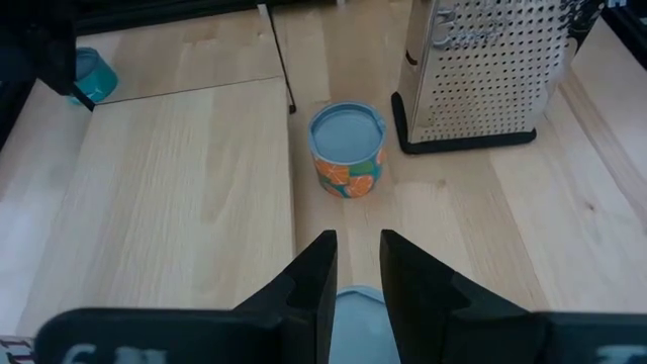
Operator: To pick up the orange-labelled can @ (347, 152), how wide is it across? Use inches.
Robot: Around 2.2 in across.
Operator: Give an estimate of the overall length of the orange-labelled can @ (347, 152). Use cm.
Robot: About 8.2 cm, I think.
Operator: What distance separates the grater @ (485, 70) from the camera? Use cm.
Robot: 24.4 cm from the camera.
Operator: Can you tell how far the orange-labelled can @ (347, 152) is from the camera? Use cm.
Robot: Roughly 26.4 cm from the viewpoint.
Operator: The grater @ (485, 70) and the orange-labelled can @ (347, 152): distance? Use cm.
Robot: That's roughly 12.0 cm.
